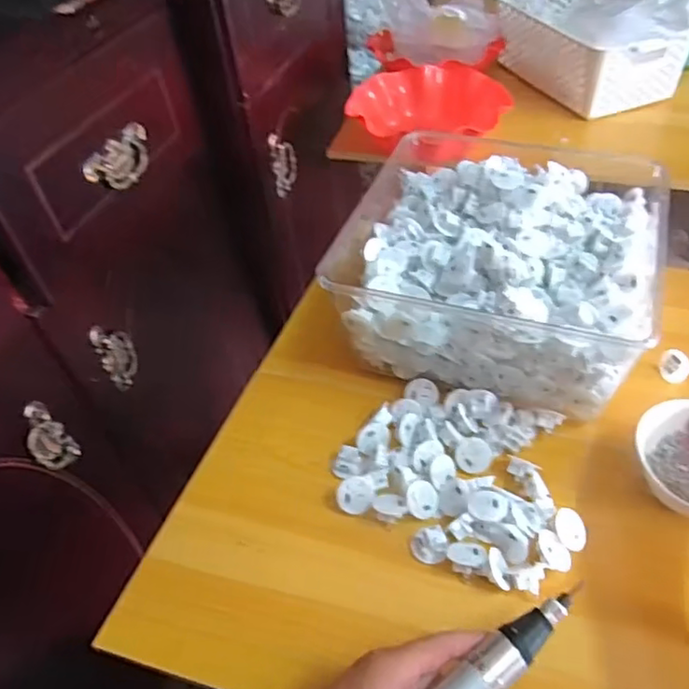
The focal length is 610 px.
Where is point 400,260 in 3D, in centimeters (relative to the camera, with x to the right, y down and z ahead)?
(5.9, -8.5, 61.4)

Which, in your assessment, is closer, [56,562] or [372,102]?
[56,562]

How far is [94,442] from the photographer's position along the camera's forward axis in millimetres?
703

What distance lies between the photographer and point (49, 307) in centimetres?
58.8

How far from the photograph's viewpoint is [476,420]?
0.586 meters

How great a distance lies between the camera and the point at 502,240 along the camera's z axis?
2.014 feet

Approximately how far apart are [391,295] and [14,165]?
0.329 m

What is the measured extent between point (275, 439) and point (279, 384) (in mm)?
63

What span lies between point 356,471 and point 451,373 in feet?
0.447

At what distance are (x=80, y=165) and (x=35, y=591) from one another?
1.385 ft

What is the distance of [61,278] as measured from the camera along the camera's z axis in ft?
1.921

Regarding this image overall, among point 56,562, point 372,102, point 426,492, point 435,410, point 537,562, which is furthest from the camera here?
point 372,102

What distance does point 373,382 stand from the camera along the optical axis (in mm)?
627

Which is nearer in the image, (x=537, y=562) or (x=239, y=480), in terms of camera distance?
(x=537, y=562)

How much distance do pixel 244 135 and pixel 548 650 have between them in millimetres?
659

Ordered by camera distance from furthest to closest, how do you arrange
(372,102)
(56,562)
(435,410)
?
(372,102) → (56,562) → (435,410)

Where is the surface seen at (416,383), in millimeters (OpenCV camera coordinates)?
(76, 40, 626)

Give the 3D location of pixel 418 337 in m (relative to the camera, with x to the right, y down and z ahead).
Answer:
(0.073, -0.006, 0.589)

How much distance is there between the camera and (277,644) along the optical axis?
1.572 feet

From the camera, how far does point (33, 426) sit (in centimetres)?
59.3

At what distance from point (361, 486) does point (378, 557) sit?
6.3cm

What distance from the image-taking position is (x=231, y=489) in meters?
0.572

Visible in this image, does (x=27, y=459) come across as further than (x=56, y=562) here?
No
